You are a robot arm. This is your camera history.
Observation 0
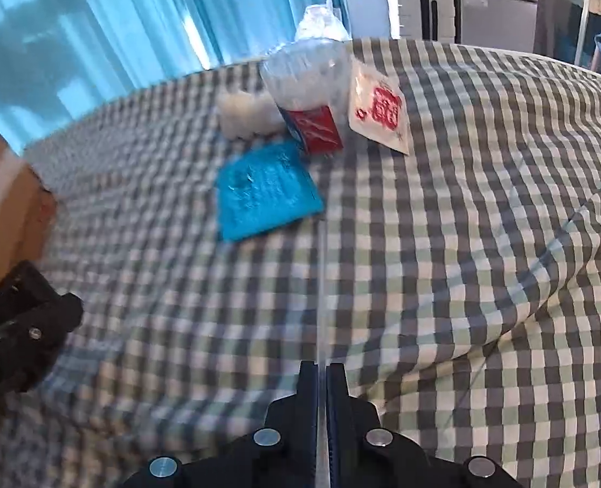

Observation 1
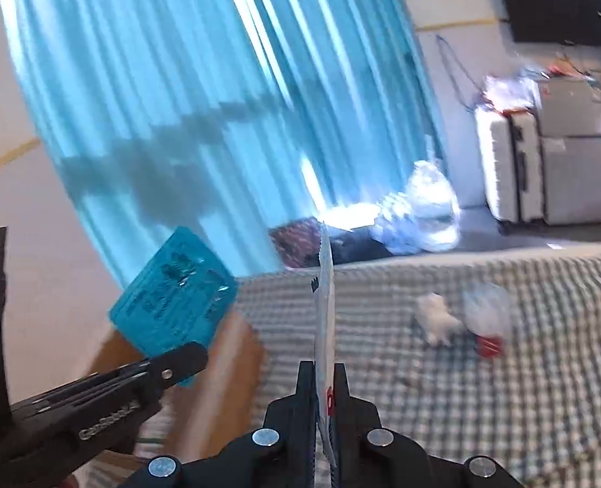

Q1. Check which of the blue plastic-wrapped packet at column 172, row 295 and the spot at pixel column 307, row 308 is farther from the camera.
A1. spot at pixel column 307, row 308

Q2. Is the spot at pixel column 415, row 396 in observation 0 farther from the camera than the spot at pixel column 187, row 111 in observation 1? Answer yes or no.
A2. No

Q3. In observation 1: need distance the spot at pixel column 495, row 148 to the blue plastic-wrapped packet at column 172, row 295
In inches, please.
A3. 63.8

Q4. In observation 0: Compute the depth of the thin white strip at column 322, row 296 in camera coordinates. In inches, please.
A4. 7.6

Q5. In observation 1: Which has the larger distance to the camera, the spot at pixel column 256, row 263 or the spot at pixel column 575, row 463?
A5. spot at pixel column 256, row 263

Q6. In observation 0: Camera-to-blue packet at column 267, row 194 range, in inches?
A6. 9.4

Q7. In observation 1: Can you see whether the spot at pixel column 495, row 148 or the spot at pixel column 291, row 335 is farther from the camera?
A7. spot at pixel column 495, row 148

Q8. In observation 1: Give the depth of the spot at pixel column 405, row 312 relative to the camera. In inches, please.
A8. 18.7

